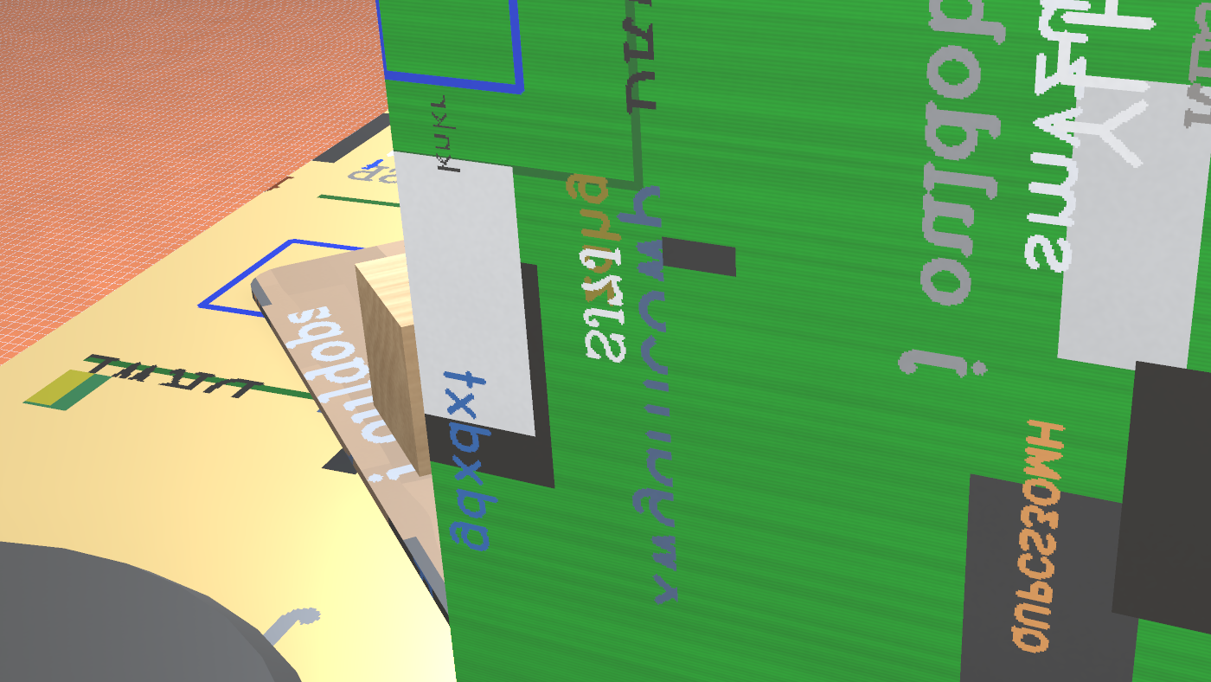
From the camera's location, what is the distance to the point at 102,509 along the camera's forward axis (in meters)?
0.346

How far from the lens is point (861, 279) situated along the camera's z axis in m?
0.163

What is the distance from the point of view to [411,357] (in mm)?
334

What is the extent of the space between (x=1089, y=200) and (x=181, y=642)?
0.584 ft

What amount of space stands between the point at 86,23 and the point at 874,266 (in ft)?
9.723

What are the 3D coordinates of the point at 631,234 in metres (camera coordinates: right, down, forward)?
(0.003, -0.011, 0.173)

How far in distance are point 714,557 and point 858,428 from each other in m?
0.026

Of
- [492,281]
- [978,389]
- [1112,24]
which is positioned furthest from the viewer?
[492,281]

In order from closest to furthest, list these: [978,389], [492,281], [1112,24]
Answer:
[1112,24] → [978,389] → [492,281]

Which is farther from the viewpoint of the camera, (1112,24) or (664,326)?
(664,326)

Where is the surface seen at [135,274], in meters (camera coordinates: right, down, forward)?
(-0.543, -0.076, 1.960)

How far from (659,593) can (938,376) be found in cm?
4.6

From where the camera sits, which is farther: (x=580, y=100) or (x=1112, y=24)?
(x=580, y=100)

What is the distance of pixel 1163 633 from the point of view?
16.5cm

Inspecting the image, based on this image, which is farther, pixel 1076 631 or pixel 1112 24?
pixel 1076 631

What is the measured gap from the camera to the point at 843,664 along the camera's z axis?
184 mm

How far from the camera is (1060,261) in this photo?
15.3 cm

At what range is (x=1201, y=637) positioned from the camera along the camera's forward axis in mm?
163

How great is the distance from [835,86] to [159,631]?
0.555 feet

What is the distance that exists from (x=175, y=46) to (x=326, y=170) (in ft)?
7.826

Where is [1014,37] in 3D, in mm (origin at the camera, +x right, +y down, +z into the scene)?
(35, -26, 146)

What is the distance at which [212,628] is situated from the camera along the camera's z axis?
277 mm

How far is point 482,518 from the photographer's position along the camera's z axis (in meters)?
0.200
